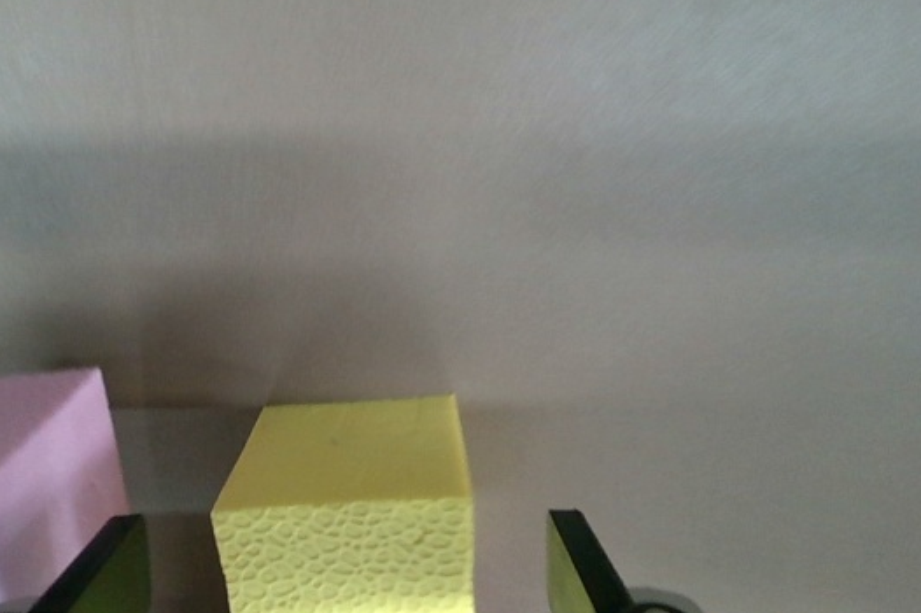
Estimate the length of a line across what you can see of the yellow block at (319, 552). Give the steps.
Physical span ~ 5.8 cm
Edges: (221, 558), (471, 545)
Span in pixels = sqrt((471 - 221)**2 + (558 - 545)**2) = 250 px
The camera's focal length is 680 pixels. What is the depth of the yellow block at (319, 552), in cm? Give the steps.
Depth = focal length * physical span / span in pixels = 680 * 5.8 / 250 = 15.8 cm
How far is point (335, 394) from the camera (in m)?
0.21
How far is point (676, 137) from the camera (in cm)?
19.5
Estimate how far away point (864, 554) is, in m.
0.22
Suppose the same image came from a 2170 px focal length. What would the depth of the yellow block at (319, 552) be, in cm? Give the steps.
Depth = focal length * physical span / span in pixels = 2170 * 5.8 / 250 = 50.3 cm
